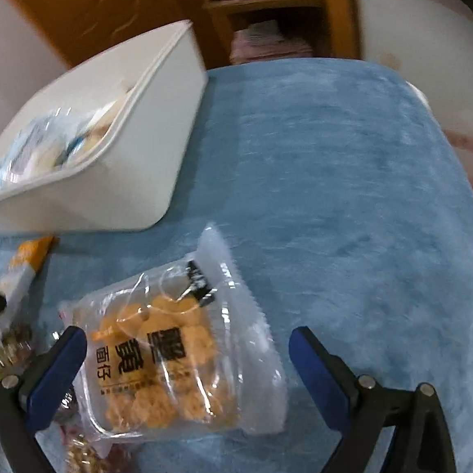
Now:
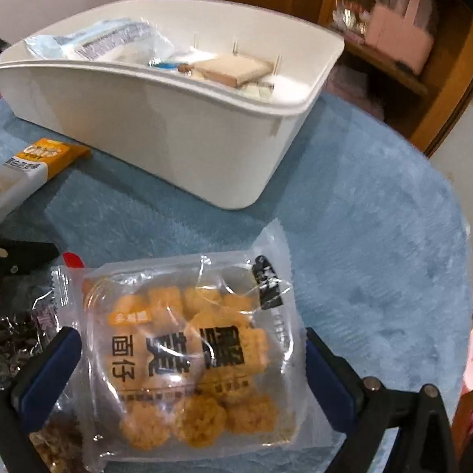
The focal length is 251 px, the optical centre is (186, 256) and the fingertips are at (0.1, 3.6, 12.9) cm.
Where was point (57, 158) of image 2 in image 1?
[33, 254]
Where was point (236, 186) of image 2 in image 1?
[138, 208]
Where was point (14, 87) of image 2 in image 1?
out of view
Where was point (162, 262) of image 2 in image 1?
[114, 287]
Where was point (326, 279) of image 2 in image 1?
[246, 234]
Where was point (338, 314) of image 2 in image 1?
[273, 260]
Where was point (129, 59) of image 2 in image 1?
[46, 156]
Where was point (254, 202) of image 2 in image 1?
[167, 210]
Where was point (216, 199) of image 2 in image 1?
[135, 226]
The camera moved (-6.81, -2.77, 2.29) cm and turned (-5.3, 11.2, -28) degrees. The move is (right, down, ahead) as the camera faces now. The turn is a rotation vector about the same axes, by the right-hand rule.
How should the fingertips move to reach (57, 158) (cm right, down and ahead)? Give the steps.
Same point in image 1: (33, 254)
Lens distortion: too large to triangulate
Estimated depth: about 14.5 cm
Right of the camera: about -8.9 cm
Down from the camera: about -6.6 cm
From the fingertips = (right, down, depth) - fingertips = (-8.9, -6.6, 14.5) - (0.1, 3.6, 12.9) = (-9.0, -10.2, 1.6) cm
Between the fingers? no
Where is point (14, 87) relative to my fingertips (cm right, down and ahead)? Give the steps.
Same point in image 1: out of view, so can't triangulate
Estimated depth: about 14.7 cm
Right of the camera: about -15.7 cm
Down from the camera: about -15.3 cm
From the fingertips = (right, down, depth) - fingertips = (-15.7, -15.3, 14.7) - (0.1, 3.6, 12.9) = (-15.8, -18.9, 1.8) cm
Between the fingers? no
